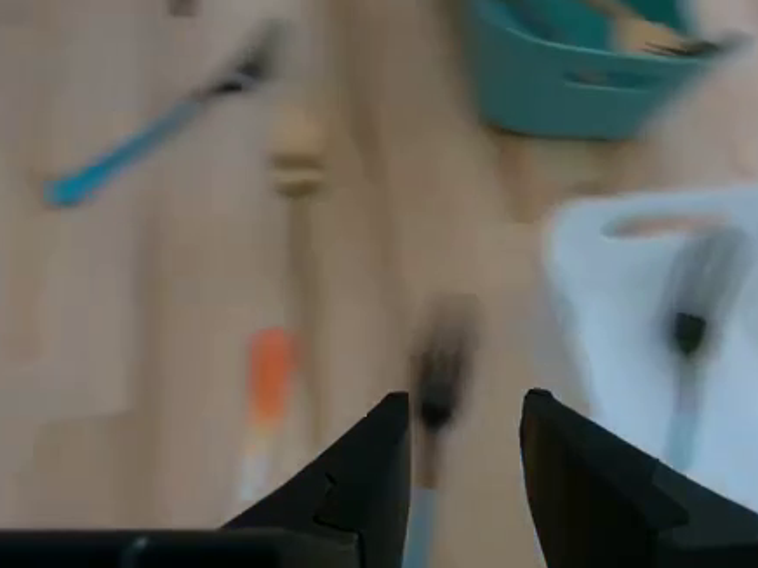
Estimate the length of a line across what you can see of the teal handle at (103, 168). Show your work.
Physical size: about 9.5 cm
Opposite edges: (50, 202), (195, 113)
Size in the image = sqrt((195 - 50)^2 + (202 - 113)^2) = 170 px
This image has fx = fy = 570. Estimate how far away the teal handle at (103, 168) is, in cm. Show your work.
Depth = focal length * physical size / size in the image = 570 * 9.5 / 170 = 31.9 cm
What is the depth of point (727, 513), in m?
0.063
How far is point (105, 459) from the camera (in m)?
0.254
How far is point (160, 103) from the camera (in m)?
0.338
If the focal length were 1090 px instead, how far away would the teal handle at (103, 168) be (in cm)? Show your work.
Depth = focal length * physical size / size in the image = 1090 * 9.5 / 170 = 60.9 cm
